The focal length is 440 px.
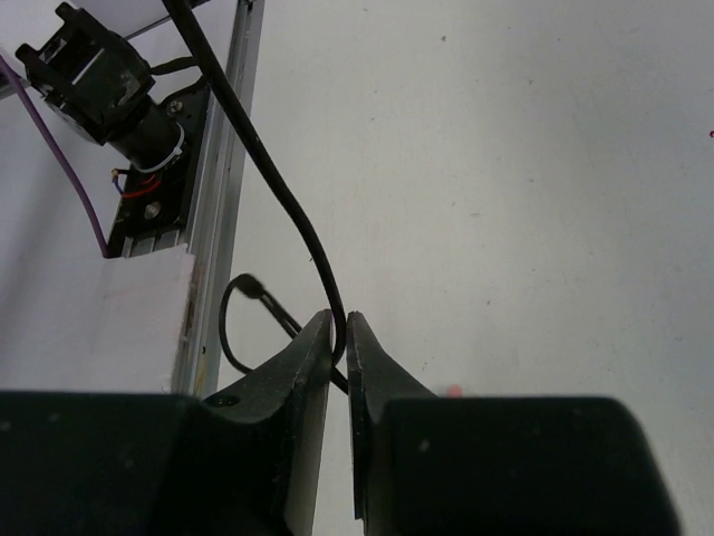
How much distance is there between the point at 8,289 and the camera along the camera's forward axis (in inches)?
19.20

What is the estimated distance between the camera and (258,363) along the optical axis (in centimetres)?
31.8

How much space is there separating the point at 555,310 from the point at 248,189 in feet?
0.930

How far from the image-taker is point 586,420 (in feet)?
0.112

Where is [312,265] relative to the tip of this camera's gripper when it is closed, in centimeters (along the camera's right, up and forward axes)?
(-2.8, 2.4, 18.8)

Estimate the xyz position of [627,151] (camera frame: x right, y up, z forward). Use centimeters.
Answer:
(17.7, 8.1, 28.3)

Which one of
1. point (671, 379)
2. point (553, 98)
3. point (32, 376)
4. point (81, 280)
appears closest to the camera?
point (671, 379)

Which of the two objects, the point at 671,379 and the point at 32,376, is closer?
the point at 671,379

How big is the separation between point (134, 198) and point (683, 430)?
492mm

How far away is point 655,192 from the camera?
0.868ft

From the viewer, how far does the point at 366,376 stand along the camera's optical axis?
90 millimetres

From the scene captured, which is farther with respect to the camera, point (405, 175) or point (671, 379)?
point (405, 175)

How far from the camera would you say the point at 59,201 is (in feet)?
1.746

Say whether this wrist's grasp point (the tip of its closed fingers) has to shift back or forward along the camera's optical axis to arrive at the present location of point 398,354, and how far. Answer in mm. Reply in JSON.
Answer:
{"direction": "forward", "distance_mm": 131}

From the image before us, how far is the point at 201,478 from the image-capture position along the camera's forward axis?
40 millimetres

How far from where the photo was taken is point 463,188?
0.319 meters

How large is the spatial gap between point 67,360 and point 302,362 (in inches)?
15.47

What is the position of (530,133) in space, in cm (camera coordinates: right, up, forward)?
(12.7, 10.3, 31.8)

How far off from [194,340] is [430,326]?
0.655ft

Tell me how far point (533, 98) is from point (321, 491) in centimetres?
31.5

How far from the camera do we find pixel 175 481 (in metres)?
0.034

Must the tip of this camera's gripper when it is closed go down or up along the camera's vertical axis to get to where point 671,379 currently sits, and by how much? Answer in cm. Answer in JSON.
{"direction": "down", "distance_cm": 3.7}

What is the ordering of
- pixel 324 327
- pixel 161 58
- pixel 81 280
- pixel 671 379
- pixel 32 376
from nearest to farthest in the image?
pixel 324 327
pixel 671 379
pixel 32 376
pixel 81 280
pixel 161 58

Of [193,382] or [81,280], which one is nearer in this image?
[193,382]

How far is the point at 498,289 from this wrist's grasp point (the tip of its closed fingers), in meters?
0.157

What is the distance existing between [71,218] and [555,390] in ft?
1.740

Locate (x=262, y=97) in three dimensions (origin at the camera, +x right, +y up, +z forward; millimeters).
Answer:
(-101, 189, 465)
